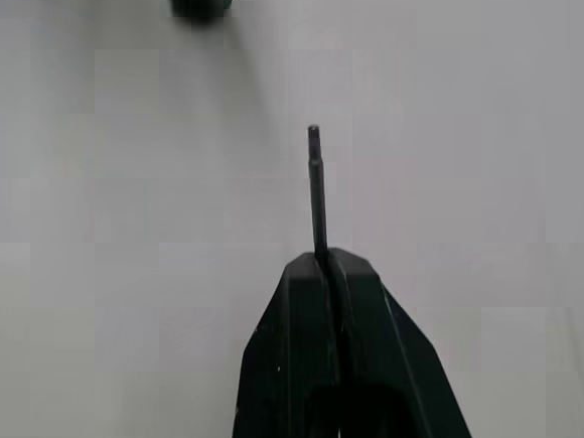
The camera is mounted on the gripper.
The camera is separated from pixel <308, 328> by 64 millimeters.
From pixel <243, 390> to pixel <367, 307> it is 24 millimeters.
In this image, the depth of pixel <305, 310> is roughly 67 millimeters.
From the lens, pixel <243, 390> is about 60 millimeters away.
The distance from the camera to pixel <339, 273> is 76 millimeters.
The camera's distance to pixel <396, 344> comes out to 63 millimeters.
The segment joining pixel <396, 344> and pixel <305, 310> has a length of 16 millimeters.
